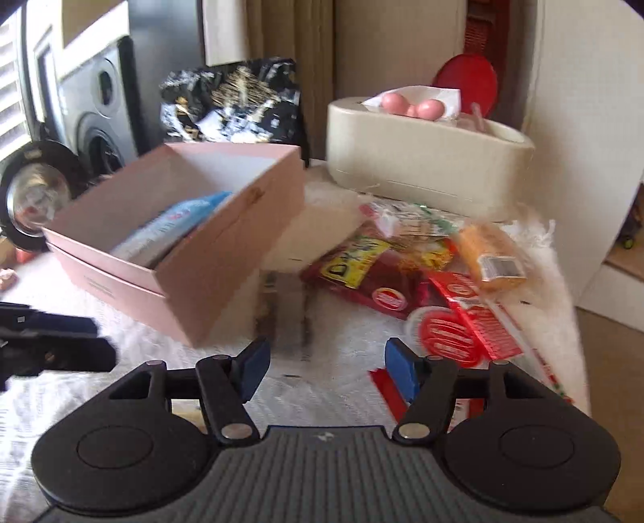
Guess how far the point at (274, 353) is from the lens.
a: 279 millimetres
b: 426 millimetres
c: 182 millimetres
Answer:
c: 182 millimetres
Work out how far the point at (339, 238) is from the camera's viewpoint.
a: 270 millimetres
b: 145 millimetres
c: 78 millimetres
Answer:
a: 270 millimetres
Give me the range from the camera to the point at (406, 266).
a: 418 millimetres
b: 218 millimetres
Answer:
b: 218 millimetres
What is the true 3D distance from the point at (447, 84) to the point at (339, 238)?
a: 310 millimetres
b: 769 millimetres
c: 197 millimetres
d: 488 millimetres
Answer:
d: 488 millimetres
